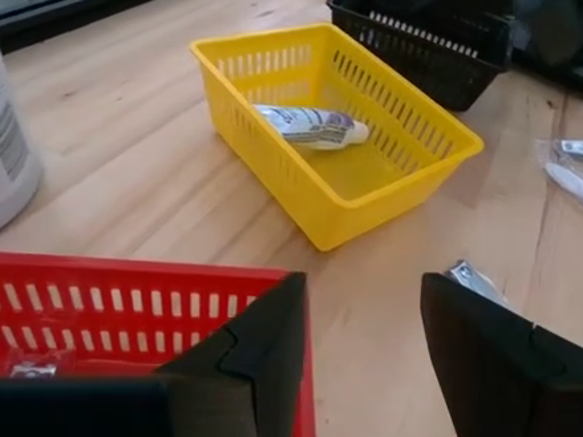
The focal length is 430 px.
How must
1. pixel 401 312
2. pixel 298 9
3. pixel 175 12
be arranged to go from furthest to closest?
1. pixel 298 9
2. pixel 175 12
3. pixel 401 312

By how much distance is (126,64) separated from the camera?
1.096 ft

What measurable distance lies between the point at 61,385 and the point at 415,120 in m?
0.26

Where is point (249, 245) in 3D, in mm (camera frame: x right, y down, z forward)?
(-23, 15, 239)

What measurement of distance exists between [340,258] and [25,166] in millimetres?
168

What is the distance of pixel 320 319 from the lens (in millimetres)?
215

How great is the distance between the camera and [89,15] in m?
0.36

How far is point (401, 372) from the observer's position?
20.1 centimetres

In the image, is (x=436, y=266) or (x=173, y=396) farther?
(x=436, y=266)

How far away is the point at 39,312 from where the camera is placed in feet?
0.54

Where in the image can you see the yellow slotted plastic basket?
[432, 164]

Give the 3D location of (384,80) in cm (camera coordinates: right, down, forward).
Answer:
(6.2, -9.1, 28.0)

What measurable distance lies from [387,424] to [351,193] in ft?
0.45

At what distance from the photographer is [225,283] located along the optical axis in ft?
0.52

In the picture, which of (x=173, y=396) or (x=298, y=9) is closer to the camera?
(x=173, y=396)

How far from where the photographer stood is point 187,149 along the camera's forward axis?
0.926ft

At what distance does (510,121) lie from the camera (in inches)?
14.54

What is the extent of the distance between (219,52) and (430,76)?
178 mm
